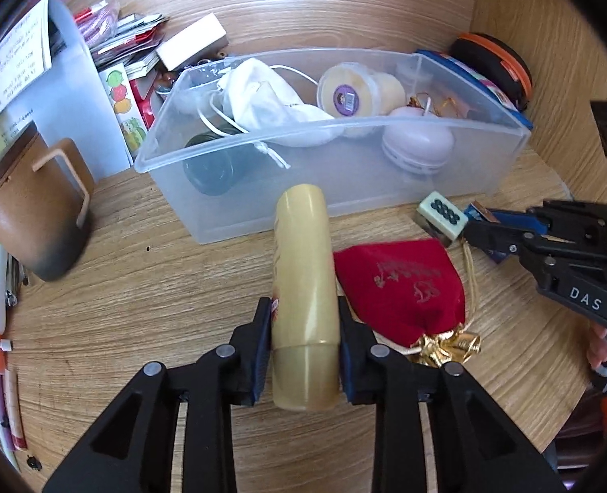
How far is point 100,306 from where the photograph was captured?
0.414 ft

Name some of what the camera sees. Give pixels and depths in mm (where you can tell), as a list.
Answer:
- yellow tube (304, 287): 97 mm
- white box (192, 43)
- clear plastic bin (384, 185)

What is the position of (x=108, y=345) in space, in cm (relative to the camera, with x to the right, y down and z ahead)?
(-12.6, 6.4, 11.2)

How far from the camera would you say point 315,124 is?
0.319 feet

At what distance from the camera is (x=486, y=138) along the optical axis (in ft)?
0.38

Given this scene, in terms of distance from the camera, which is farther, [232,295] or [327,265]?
[232,295]

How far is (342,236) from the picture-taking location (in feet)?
0.51

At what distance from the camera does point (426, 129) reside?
0.350 ft

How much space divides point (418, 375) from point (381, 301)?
49 millimetres

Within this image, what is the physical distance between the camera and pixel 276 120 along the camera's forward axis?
13.7 centimetres

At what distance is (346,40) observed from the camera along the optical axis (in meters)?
0.27

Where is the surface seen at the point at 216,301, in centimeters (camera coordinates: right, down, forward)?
(-5.0, 3.2, 13.3)

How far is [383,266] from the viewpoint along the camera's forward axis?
0.13 m

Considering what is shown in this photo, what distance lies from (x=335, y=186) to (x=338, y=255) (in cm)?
4.0

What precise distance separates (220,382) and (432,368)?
0.229 ft

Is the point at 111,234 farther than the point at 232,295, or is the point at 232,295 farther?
the point at 111,234

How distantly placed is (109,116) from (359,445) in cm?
31.6

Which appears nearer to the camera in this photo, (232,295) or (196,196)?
(196,196)
